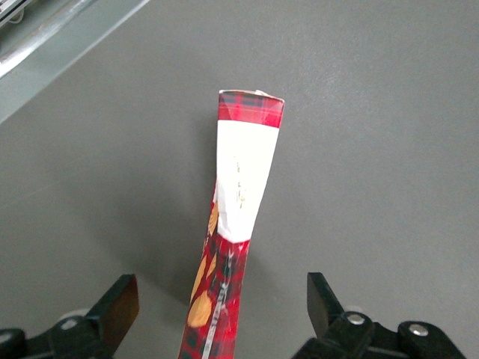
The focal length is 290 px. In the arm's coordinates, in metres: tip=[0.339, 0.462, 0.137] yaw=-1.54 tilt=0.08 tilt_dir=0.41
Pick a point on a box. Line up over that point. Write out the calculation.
Box: pixel (243, 172)
Where the gripper would land: (222, 264)
Offset right in the picture ~ 0.014 m
Offset up in the picture ~ 0.058 m
Picture right, in the arm's axes = (cos(yaw), sin(yaw)) = (cos(-1.54), sin(-1.54)) = (0.031, -1.000)
Picture up, in the arm's axes = (-sin(yaw), cos(yaw)) = (1.000, 0.031)
Move = offset right * picture right + offset up * picture up = 0.014 * (0.031, -1.000) + 0.058 * (1.000, 0.031) = (0.058, -0.012) m
Goal = tip + move = (0.339, 0.462) + (0.058, -0.012) = (0.397, 0.450) m
Length of the move = sqrt(0.058**2 + (-0.012)**2) = 0.059 m
Lined up before the move (within 0.02 m)? 0.059 >= 0.02, so no
